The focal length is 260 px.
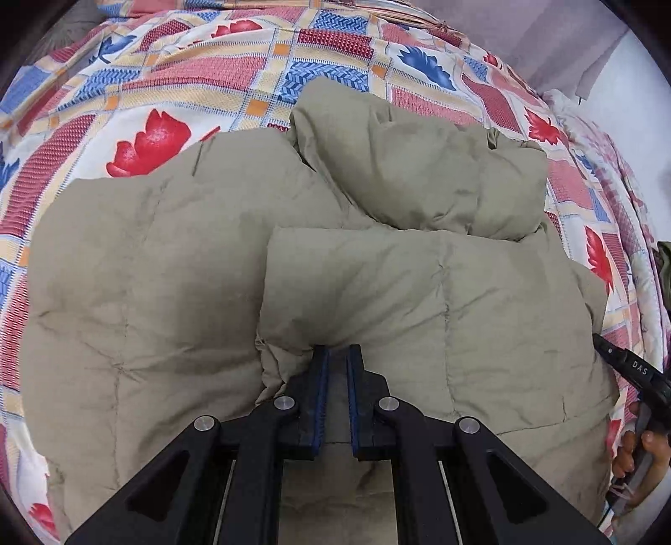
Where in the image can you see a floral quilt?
(608, 168)

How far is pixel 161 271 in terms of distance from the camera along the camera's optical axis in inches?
3.78

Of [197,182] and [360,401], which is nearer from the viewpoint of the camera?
[360,401]

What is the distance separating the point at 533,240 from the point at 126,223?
0.292m

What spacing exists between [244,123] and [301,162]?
10.1 cm

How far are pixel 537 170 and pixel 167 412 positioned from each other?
307mm

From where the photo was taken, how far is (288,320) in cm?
10.9

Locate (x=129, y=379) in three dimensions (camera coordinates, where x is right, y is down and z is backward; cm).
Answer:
(-9.1, 4.0, -8.0)

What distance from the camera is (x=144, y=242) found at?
0.315 feet

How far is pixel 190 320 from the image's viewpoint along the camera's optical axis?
9.6cm

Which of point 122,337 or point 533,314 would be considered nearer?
point 122,337

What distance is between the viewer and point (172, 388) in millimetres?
85

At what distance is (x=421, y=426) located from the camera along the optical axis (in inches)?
2.60

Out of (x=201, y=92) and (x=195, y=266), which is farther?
(x=201, y=92)

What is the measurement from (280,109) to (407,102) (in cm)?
15.4

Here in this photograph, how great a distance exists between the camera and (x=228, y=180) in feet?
0.421

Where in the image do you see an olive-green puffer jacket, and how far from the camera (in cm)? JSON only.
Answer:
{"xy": [147, 273], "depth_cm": 9.4}

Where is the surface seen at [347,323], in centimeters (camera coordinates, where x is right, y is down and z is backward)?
(0.5, 1.7, -11.7)

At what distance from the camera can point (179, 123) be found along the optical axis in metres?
0.167
